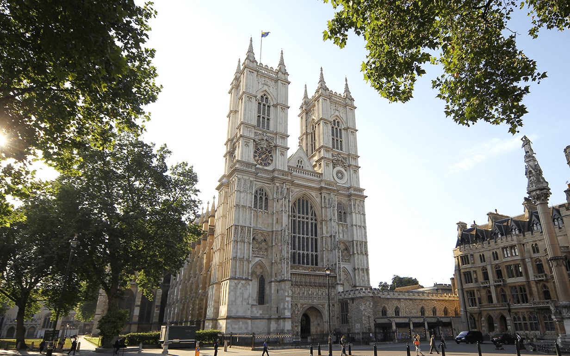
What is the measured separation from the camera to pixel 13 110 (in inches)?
487

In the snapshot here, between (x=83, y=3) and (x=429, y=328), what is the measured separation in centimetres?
4070

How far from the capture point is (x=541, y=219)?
26375mm

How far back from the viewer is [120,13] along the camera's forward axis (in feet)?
32.2

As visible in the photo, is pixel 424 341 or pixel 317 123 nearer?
pixel 424 341

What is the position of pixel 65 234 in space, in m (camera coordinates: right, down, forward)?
(-14.77, 3.82, 23.31)

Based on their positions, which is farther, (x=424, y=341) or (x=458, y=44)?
(x=424, y=341)

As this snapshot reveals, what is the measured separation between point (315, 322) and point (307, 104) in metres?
33.0

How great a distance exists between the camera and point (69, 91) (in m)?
12.8

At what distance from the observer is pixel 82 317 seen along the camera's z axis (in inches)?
2879

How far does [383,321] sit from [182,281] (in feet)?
104

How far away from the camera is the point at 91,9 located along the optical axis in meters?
9.66

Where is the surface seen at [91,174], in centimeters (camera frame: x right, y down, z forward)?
(-1430, -29, 2559)

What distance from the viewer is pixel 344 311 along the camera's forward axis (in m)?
37.9

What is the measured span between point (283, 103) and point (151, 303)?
39.9 m

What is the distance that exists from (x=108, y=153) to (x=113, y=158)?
0.85 meters

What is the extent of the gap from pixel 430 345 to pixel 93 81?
77.8 feet

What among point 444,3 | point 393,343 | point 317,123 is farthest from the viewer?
point 317,123

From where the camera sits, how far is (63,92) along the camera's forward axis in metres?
12.8

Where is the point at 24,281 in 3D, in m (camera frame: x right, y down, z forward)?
(-22.27, 8.89, 29.59)

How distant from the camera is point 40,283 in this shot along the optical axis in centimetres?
2944

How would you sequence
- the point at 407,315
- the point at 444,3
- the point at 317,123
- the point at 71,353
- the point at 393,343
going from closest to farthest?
1. the point at 444,3
2. the point at 71,353
3. the point at 393,343
4. the point at 407,315
5. the point at 317,123
